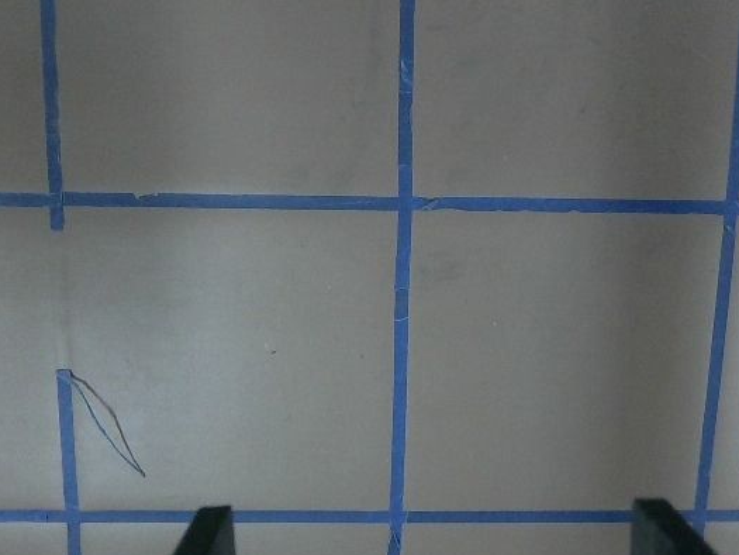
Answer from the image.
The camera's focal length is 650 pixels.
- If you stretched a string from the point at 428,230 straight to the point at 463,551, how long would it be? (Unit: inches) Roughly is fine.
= 10
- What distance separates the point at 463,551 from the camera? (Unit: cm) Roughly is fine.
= 51
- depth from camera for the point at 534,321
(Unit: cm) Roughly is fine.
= 48
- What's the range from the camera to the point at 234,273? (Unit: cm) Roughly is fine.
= 47
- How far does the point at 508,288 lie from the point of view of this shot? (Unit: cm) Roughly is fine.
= 48
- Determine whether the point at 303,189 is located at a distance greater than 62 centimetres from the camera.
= No
